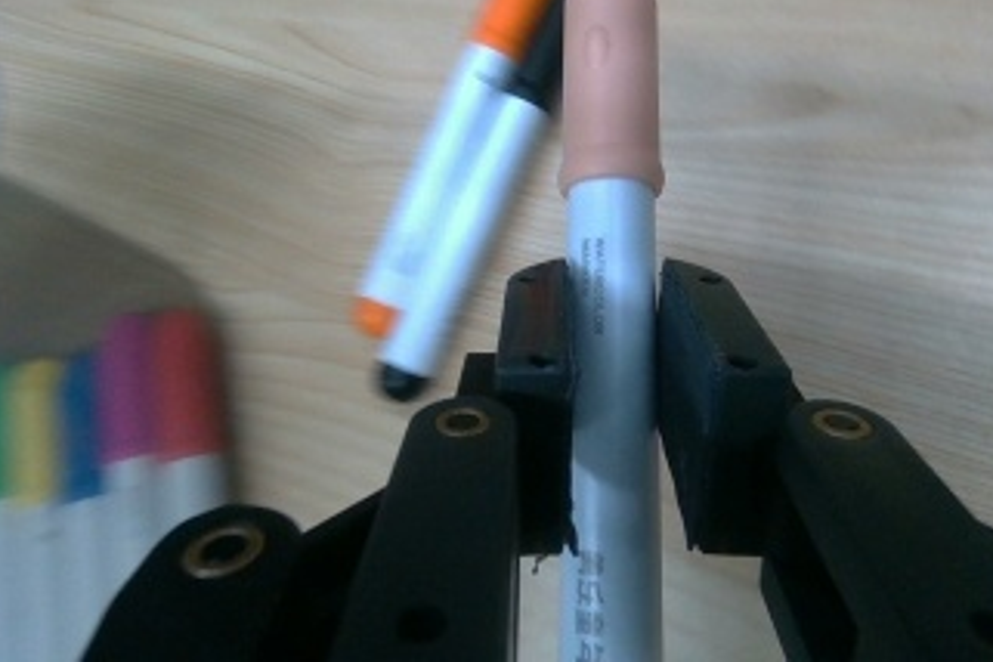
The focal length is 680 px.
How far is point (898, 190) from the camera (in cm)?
16.6
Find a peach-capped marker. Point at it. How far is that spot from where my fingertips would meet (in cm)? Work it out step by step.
Where the fingertips would meet: pixel (599, 329), depth ≈ 11.2 cm
Peach-capped marker: pixel (614, 177), depth ≈ 10.6 cm
Forward = object depth - fingertip depth = 10.6 - 11.2 = -0.6 cm
Right of the fingertips ≈ 0.2 cm
Down from the fingertips ≈ -2.4 cm
Straight-line distance = √(forward² + right² + down²) = √((-0.6)² + 0.2² + (-2.4)²) = 2.5 cm
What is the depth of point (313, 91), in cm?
23.3
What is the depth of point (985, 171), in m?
0.16
